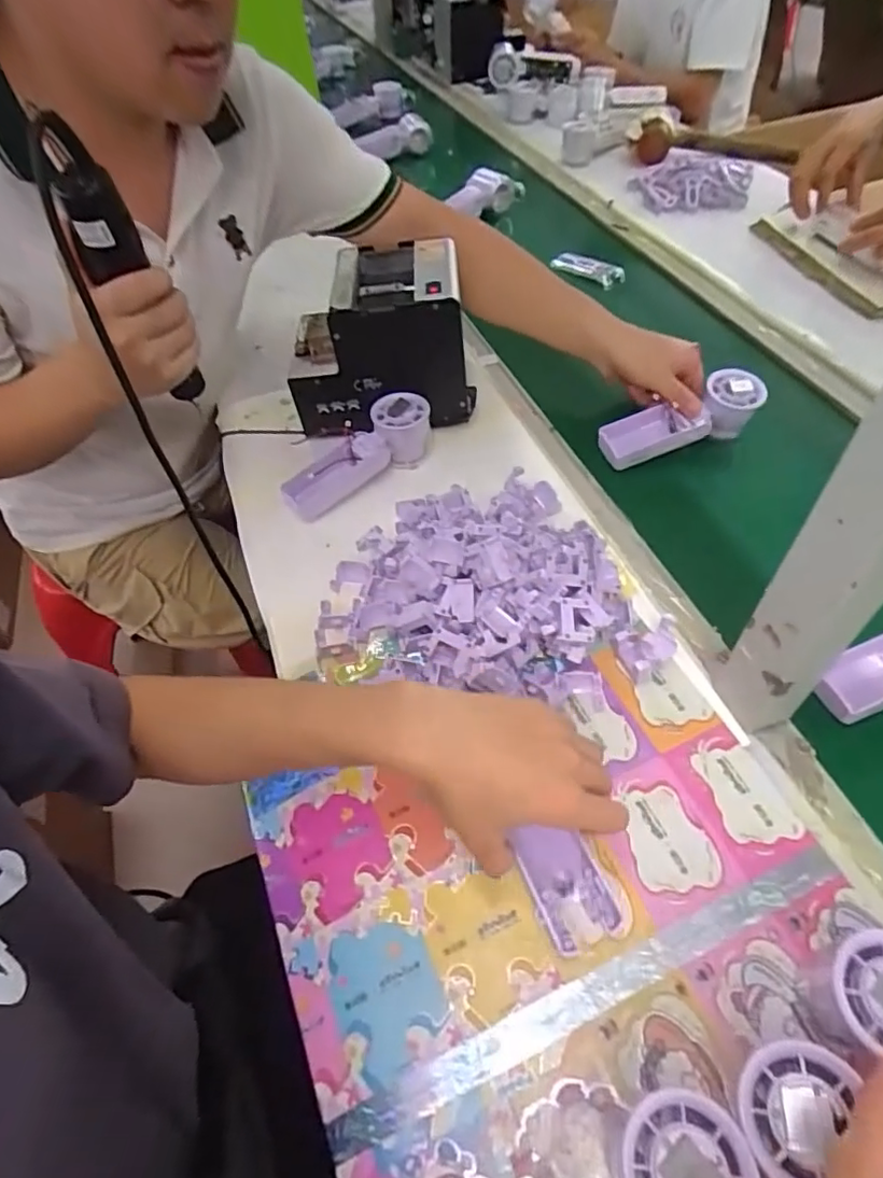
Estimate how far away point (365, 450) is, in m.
0.601
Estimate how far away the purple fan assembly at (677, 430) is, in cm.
64.5
